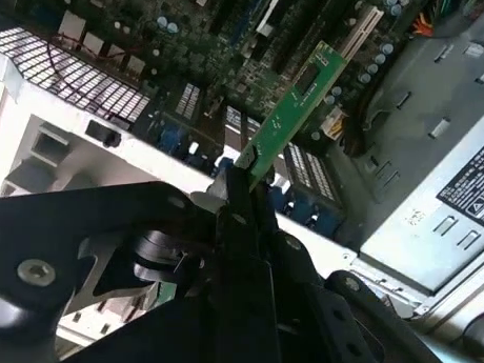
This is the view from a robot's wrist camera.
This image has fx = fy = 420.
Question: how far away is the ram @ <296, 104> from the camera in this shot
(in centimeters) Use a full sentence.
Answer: The ram @ <296, 104> sits 15.7 cm from the camera.

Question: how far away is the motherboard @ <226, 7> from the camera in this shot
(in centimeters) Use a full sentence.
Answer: The motherboard @ <226, 7> sits 33.1 cm from the camera.

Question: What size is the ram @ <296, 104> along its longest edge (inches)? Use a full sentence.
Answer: The maximum extent of the ram @ <296, 104> is roughly 2.1 in.

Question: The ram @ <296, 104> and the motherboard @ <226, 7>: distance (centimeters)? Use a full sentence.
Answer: distance from the ram @ <296, 104> to the motherboard @ <226, 7> is roughly 21.4 cm

